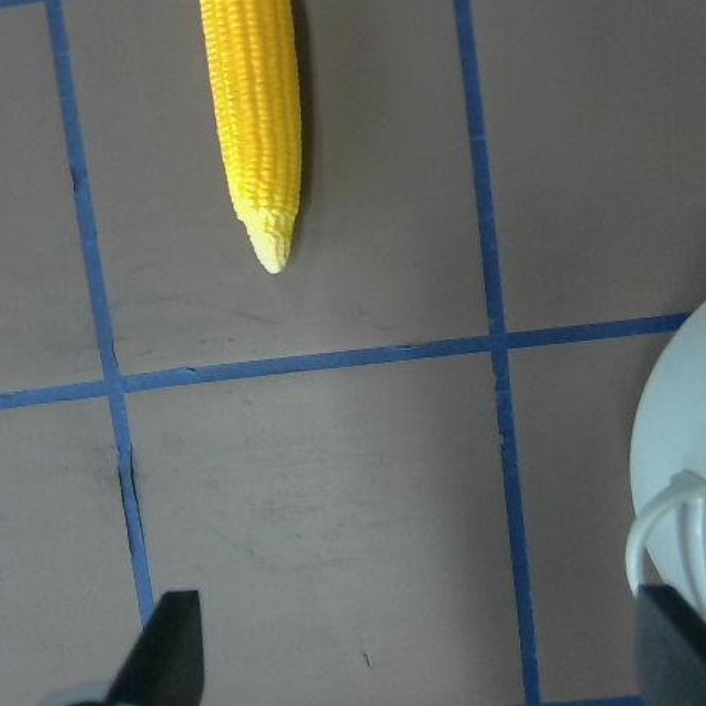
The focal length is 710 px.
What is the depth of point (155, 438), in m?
0.443
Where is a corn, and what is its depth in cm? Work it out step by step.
Position in the image: (249, 31)
Opposite edges: (216, 128), (300, 118)
Span in pixels = sqrt((300 - 216)**2 + (128 - 118)**2) = 85 px
Actual span ~ 4.6 cm
Distance from the camera = focal length * actual span / span in pixels = 710 * 4.6 / 85 = 38.4 cm
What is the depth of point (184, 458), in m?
0.444
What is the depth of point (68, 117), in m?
0.426
